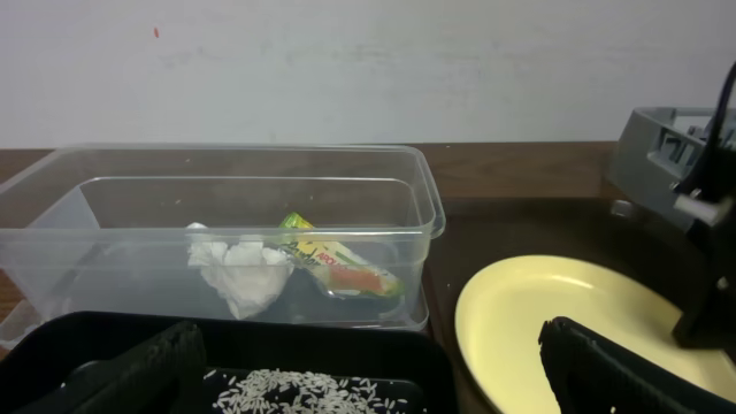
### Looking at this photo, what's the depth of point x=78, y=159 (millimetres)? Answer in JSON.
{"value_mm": 324}

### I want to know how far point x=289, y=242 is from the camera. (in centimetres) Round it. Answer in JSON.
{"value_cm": 24}

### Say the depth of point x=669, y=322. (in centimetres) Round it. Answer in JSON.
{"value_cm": 30}

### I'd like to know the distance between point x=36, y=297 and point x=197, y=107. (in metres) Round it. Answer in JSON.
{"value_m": 0.36}

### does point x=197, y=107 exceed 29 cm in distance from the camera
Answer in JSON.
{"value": true}

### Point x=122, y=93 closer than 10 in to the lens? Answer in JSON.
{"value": false}

